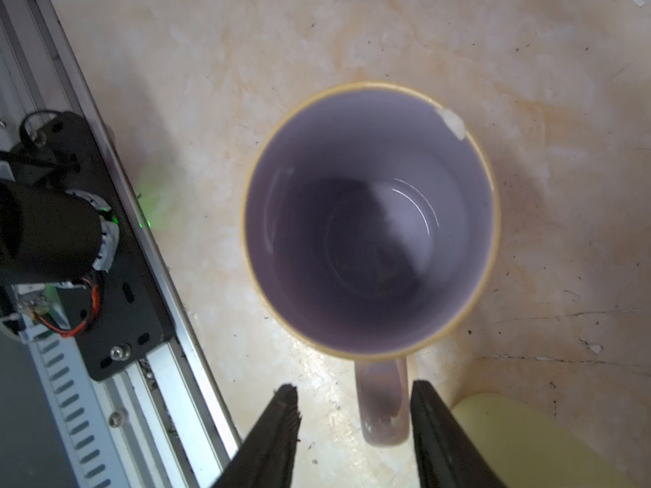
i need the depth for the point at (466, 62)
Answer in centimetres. Roughly 20.0 centimetres.
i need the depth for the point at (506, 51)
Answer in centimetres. Roughly 19.5 centimetres.
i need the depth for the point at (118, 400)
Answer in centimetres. Roughly 24.0 centimetres.
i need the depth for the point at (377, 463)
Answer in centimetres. Roughly 19.6 centimetres.
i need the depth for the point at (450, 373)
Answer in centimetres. Roughly 18.9 centimetres.
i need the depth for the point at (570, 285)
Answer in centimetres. Roughly 17.6 centimetres.
